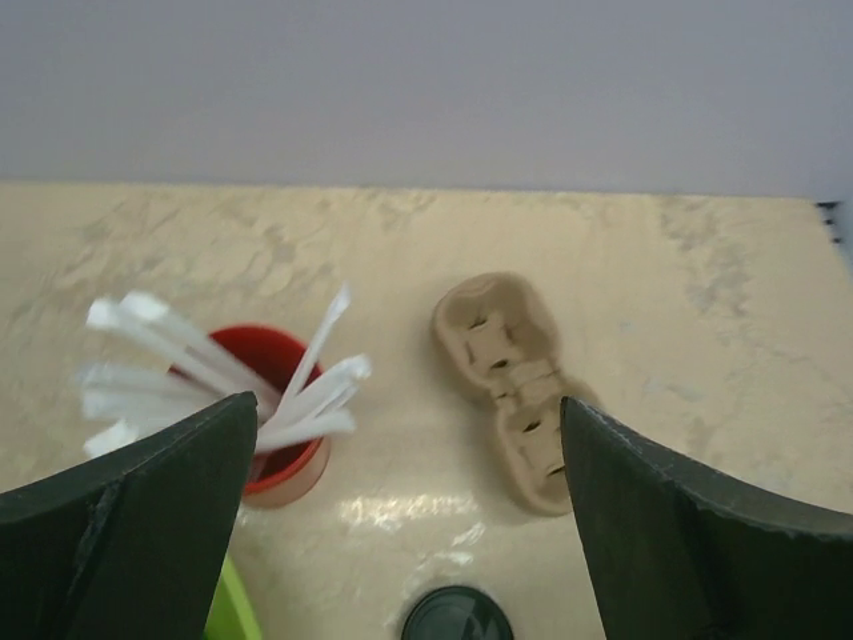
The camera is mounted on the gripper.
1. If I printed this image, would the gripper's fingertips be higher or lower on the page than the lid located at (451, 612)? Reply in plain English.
The gripper's fingertips are higher in the image.
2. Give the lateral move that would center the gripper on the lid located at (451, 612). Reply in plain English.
To be in line with the lid located at (451, 612), the fingertips should slide 21 mm right.
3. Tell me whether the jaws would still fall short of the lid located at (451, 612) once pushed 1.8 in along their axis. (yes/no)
no
